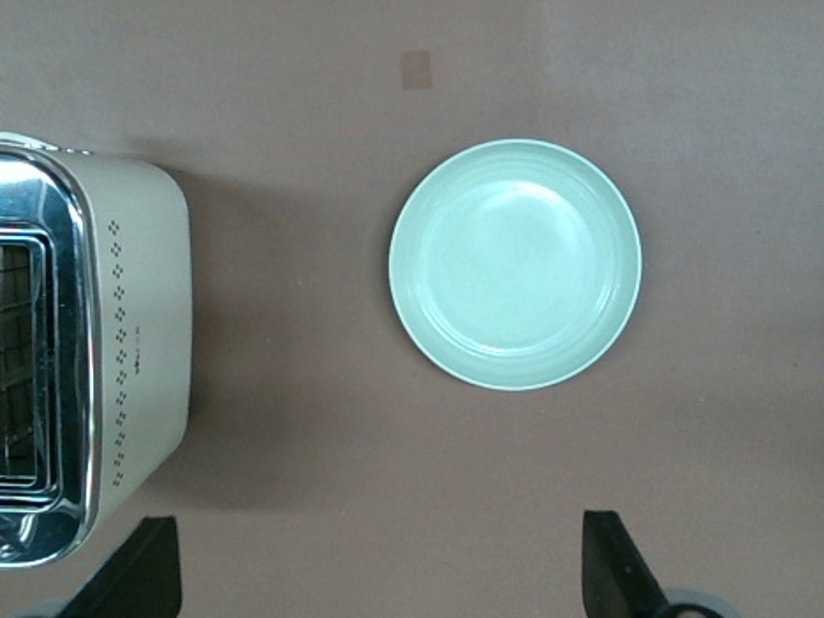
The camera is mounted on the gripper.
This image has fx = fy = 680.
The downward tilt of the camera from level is 80°.
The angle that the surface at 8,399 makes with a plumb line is 26°.
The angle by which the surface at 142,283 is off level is 89°.
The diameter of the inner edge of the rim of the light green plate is 19 centimetres.
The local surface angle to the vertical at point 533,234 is 89°.
